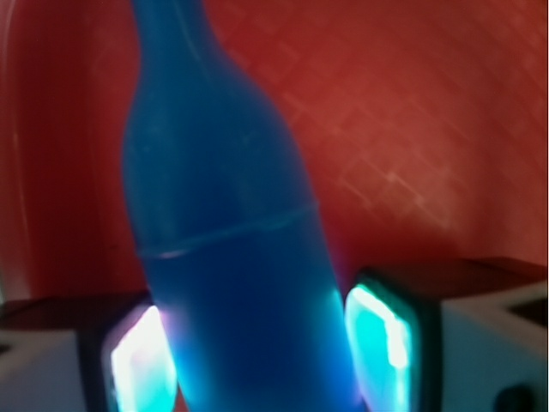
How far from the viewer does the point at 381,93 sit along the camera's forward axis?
0.252 ft

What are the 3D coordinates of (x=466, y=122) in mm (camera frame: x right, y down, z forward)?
(58, -25, 76)

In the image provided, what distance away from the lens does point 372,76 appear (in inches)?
3.00

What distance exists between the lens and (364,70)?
7.6 cm

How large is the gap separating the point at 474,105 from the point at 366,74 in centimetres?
3.3

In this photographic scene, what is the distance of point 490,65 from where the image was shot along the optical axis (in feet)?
0.24

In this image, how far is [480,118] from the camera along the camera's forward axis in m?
0.08

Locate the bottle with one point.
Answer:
(214, 215)

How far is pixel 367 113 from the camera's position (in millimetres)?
78

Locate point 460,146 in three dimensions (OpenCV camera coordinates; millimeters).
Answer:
(57, -18, 77)

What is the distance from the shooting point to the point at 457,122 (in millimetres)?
76

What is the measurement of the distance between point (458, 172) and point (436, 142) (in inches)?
0.42

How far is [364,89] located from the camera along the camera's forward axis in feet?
0.25
